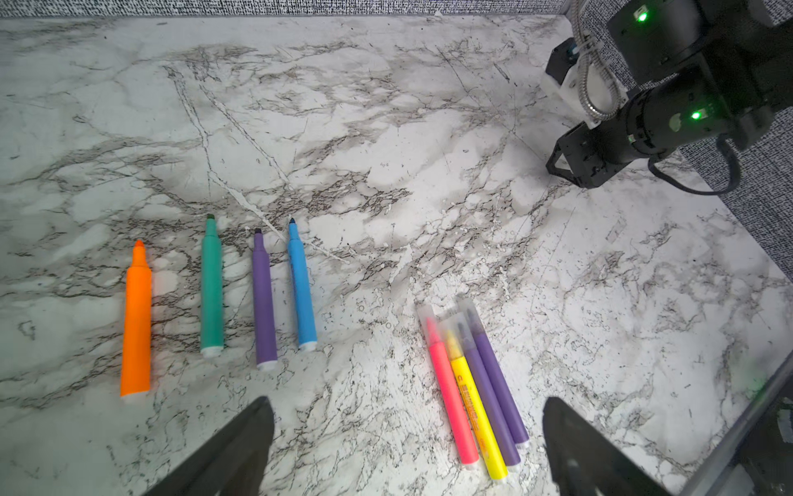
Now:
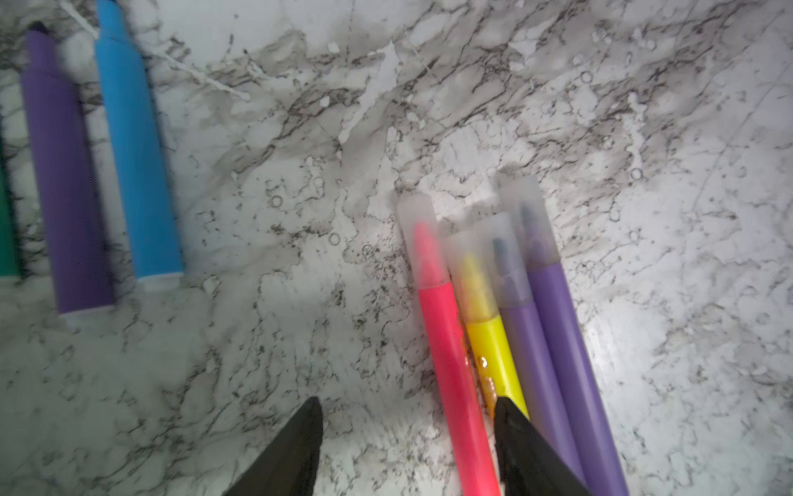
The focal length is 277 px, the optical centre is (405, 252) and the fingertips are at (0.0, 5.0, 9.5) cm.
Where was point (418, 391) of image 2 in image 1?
[431, 400]
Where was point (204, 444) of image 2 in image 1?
[319, 442]
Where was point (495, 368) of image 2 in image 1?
[465, 380]
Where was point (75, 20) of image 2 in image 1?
[269, 227]
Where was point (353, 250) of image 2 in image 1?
[397, 330]
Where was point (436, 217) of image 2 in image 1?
[434, 314]
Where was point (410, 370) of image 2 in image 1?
[427, 389]
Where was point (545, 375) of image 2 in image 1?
[486, 382]
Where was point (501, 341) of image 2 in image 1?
[466, 368]
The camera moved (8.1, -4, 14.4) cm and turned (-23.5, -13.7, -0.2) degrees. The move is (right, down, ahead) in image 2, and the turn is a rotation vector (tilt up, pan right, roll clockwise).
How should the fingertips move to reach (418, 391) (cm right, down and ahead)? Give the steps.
In image 1: (431, 400)
Lens distortion: small, but non-square pixels can throw off triangulation
Estimated depth ≈ 12.4 cm
Right of the camera ≈ 0.6 cm
Down from the camera ≈ 5.8 cm
From the fingertips = (right, down, depth) - fingertips = (0.6, 5.8, 12.4) - (0.0, 5.0, 9.5) = (0.6, 0.8, 2.9) cm
Between the fingers? no
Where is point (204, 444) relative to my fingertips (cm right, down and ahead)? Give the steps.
In image 1: (319, 442)
Lens distortion: small
With the camera's turn undone = (319, 442) rotated by (23.5, 13.7, 0.2) degrees = (396, 301)
Disparity in x = 396 - 204 = 192 px
Pixels from centre = 396 - 405 = -9 px
Depth = (focal length × move right - pixels from centre × move ahead) / disparity = (277 × 8.1 - (-9) × 14.4) / 192 = (2243.7 - (-129.6)) / 192 = 2373.3 / 192 = 12.4 cm
Right of the camera ≈ -9.1 cm
Down from the camera ≈ 8.1 cm
From the fingertips = (right, down, depth) - fingertips = (-9.1, 8.1, 12.4) - (0.0, 5.0, 9.5) = (-9.1, 3.1, 2.9) cm
Between the fingers? no
